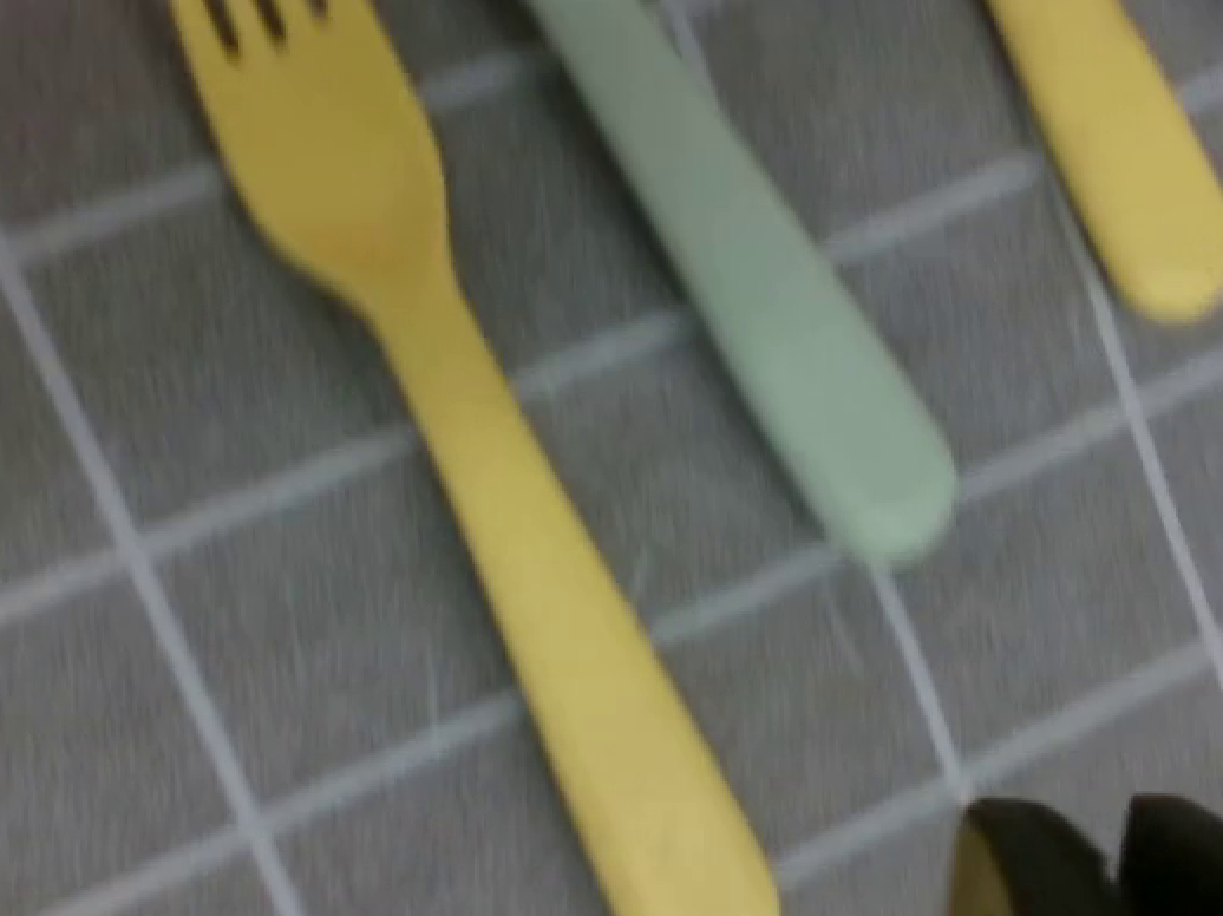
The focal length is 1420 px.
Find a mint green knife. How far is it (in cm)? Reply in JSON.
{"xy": [744, 256], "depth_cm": 20.6}
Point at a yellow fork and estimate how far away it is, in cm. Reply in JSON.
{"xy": [468, 468], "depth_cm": 20.1}
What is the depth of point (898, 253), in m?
0.22
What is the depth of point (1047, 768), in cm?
23.0
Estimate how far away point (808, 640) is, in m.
0.22
